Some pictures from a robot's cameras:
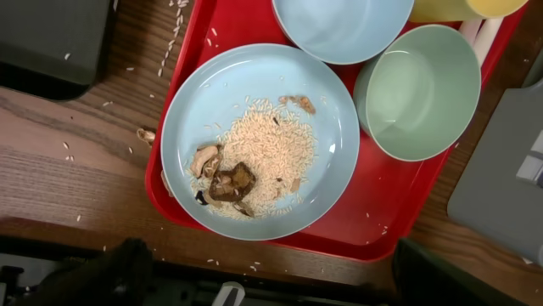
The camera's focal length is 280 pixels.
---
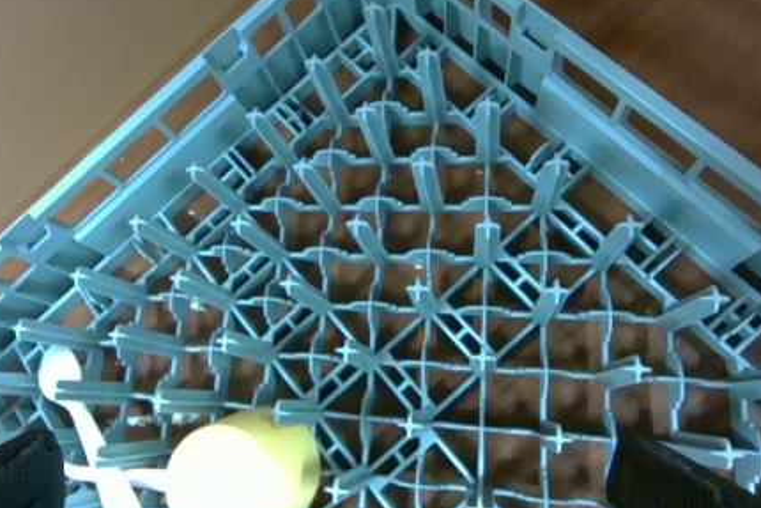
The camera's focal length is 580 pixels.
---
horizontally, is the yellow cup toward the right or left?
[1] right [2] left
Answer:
[2]
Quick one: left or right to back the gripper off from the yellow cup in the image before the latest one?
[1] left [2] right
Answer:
[1]
